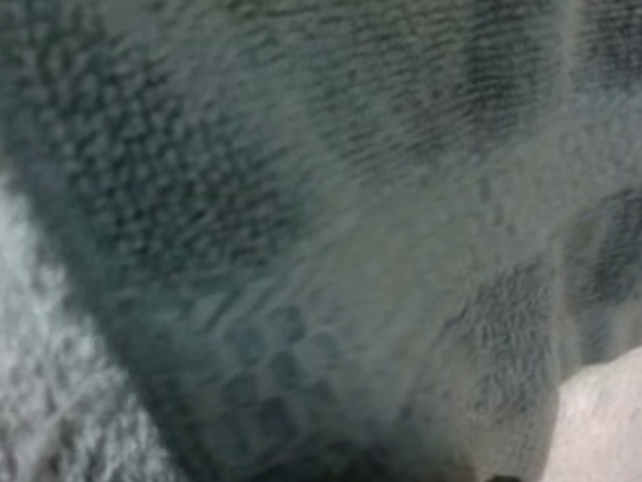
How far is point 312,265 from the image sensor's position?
0.320ft

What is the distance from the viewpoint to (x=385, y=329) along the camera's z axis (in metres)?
0.108

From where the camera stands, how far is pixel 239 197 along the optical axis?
8.8cm

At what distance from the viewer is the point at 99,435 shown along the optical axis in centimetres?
8.7

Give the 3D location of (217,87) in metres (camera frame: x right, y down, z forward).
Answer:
(-0.012, -0.018, 0.083)

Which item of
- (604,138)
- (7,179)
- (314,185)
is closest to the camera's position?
(7,179)

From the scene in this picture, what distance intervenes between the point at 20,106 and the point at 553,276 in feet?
0.354

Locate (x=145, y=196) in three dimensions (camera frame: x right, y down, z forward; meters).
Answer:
(-0.020, -0.005, 0.082)

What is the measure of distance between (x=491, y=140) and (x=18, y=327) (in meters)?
0.081

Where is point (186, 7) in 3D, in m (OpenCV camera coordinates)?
(-0.015, -0.026, 0.078)

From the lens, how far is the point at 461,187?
0.119m

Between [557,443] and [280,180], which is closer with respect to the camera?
[280,180]

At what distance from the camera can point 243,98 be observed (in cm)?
8.6

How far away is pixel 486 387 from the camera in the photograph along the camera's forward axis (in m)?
0.136

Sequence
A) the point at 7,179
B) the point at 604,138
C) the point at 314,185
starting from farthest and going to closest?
the point at 604,138, the point at 314,185, the point at 7,179

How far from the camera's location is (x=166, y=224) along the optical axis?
8.4 cm

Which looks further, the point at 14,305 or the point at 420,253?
the point at 420,253

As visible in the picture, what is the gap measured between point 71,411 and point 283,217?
3.5 centimetres

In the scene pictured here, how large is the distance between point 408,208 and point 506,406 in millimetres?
56

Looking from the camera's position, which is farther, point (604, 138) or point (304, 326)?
point (604, 138)

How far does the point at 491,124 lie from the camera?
120 millimetres

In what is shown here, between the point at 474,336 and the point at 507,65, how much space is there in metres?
0.049
